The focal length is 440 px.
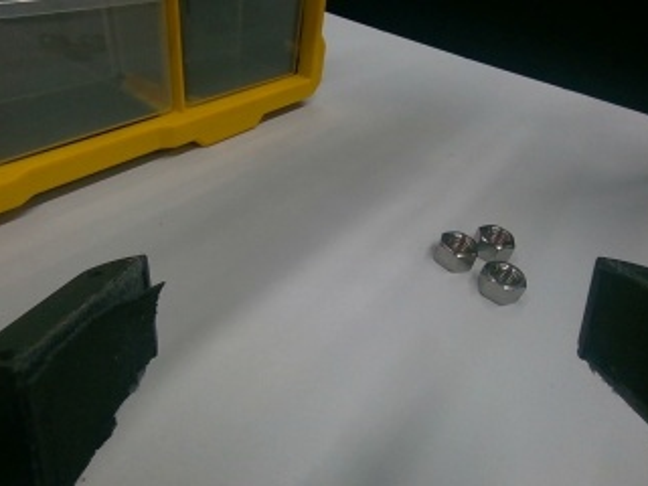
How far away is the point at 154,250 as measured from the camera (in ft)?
0.730

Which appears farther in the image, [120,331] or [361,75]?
[361,75]

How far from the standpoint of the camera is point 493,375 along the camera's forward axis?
0.195m

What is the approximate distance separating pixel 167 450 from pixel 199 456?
0.037ft

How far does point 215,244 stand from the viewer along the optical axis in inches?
9.16

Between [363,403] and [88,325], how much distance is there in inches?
5.06

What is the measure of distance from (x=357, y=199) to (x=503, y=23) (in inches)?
41.62

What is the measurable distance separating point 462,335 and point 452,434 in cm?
5.2

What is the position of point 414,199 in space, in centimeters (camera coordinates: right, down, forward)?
(6.0, -2.9, 29.2)

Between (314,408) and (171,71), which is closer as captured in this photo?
(314,408)

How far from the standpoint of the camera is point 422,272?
0.240 metres

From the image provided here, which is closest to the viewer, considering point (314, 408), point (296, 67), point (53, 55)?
point (314, 408)

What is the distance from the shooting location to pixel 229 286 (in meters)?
0.212

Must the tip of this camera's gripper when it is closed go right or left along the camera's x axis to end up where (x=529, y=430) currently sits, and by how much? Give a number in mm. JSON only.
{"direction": "right", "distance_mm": 73}

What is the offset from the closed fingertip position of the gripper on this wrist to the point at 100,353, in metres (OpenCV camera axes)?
(-0.048, 0.011, -0.040)

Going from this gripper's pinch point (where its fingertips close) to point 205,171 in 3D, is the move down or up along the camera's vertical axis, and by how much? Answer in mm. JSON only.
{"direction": "up", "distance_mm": 53}

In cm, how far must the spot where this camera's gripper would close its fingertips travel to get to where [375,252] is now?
13.4

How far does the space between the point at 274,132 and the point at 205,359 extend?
201 mm

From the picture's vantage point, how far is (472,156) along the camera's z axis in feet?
1.156

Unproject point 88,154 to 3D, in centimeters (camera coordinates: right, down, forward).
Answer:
(-12.9, -4.8, 24.0)

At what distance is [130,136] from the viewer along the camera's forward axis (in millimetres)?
255

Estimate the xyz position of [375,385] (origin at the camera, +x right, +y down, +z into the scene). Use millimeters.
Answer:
(21, 59, 183)

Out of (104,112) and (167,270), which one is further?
(104,112)

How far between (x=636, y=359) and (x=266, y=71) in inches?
12.31

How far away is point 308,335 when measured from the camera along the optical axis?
0.197 m

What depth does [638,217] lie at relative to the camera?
0.315m

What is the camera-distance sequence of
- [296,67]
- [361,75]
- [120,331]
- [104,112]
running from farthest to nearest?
[361,75], [296,67], [104,112], [120,331]
